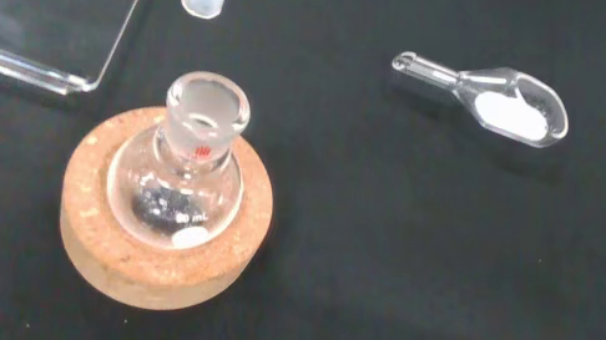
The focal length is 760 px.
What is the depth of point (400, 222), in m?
0.371
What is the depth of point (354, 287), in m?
0.345
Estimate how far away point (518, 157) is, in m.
0.425
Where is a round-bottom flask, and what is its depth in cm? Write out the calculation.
Location: (176, 186)
Edges: (147, 129), (239, 205)
Size in the image = sqrt((239 - 147)**2 + (205 - 129)**2) = 119 px
Physical size ~ 4.5 cm
Depth = focal length * physical size / size in the image = 760 * 4.5 / 119 = 28.7 cm
